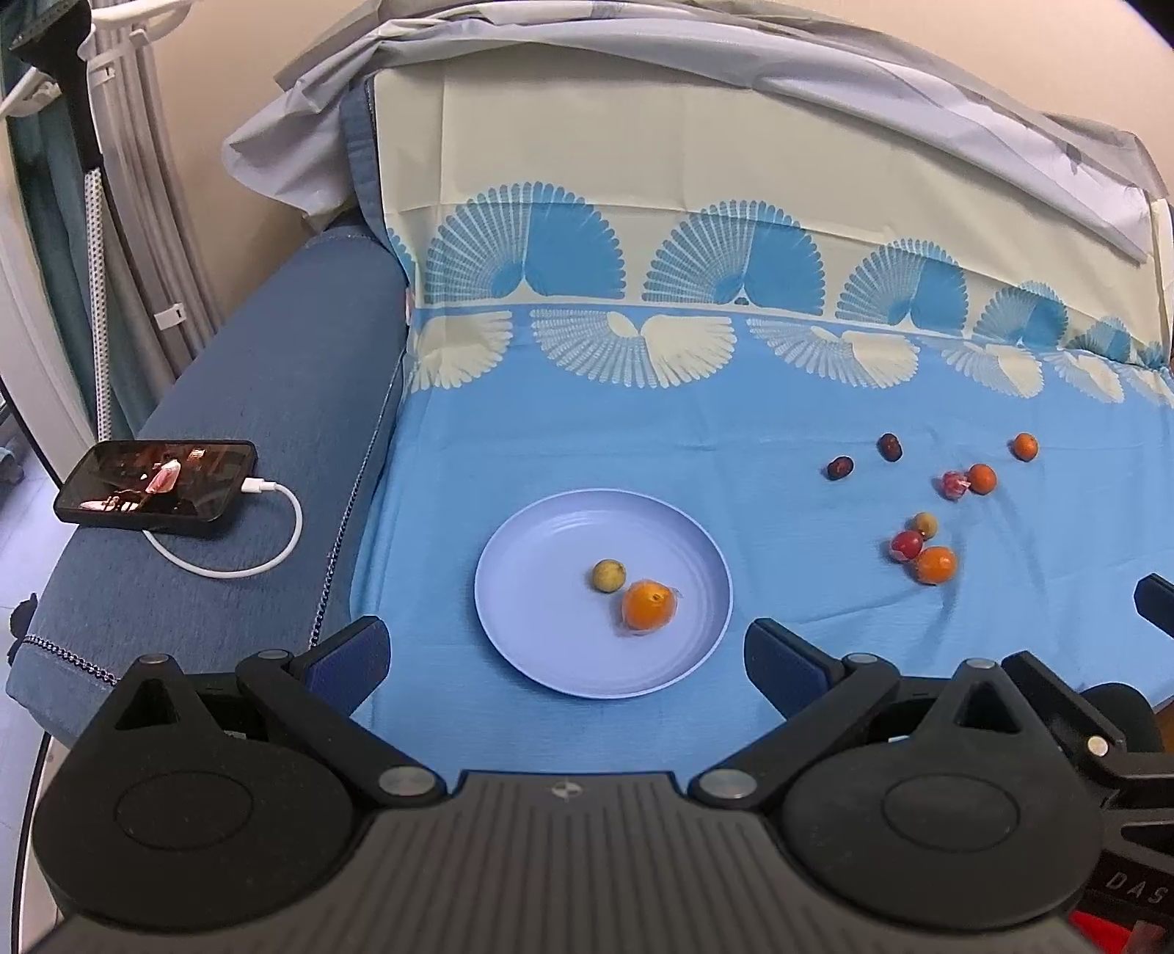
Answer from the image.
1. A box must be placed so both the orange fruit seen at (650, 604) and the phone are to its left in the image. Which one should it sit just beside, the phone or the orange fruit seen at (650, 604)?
The orange fruit.
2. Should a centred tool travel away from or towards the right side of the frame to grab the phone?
Away from.
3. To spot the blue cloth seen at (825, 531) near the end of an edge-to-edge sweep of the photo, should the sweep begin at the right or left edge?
Left.
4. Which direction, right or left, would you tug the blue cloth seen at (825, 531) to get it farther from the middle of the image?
Right.
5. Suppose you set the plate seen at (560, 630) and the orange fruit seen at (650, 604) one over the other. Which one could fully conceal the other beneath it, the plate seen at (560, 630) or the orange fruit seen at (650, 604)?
The plate.
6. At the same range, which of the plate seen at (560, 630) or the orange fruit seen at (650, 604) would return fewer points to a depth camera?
The orange fruit.
